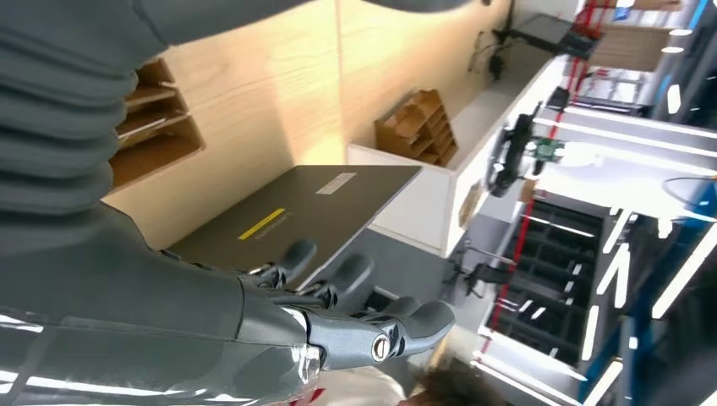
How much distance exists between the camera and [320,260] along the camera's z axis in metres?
0.370

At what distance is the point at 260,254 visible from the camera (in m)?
0.413

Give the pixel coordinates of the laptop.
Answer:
(296,216)
